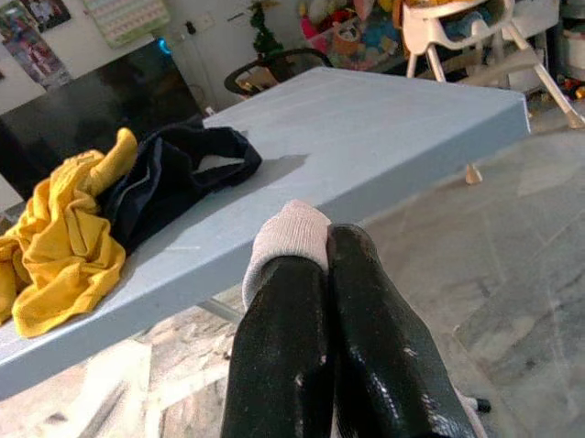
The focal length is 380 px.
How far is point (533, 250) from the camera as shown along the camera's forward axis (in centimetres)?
106.0

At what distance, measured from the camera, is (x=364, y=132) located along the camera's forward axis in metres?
0.500

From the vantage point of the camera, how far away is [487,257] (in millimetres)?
1109

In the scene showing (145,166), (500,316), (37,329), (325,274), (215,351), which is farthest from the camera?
(215,351)

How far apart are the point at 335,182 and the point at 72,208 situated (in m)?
0.321

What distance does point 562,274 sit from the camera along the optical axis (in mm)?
965

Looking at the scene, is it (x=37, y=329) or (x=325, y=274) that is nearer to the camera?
(x=325, y=274)

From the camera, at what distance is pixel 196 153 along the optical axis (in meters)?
0.527

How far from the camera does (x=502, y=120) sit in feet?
1.324

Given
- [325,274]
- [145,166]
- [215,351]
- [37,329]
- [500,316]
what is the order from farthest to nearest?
[215,351] → [500,316] → [145,166] → [37,329] → [325,274]

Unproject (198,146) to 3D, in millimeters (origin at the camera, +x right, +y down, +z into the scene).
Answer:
(-133, -104, 523)

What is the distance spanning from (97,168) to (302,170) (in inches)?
10.63

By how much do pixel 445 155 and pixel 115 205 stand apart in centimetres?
41.6

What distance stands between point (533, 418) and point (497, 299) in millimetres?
309

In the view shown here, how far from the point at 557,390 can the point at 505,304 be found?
0.236m

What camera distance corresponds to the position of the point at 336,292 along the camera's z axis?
0.221 feet

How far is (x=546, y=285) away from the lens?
95.9cm

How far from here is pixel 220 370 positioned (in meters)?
1.186

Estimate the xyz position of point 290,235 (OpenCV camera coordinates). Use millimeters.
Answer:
(0, 4, 81)

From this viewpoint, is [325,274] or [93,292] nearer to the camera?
[325,274]

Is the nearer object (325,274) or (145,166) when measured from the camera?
(325,274)

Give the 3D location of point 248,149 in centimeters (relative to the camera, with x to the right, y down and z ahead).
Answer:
(-5.9, -9.4, 49.7)

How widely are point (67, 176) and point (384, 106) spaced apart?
45.1 centimetres
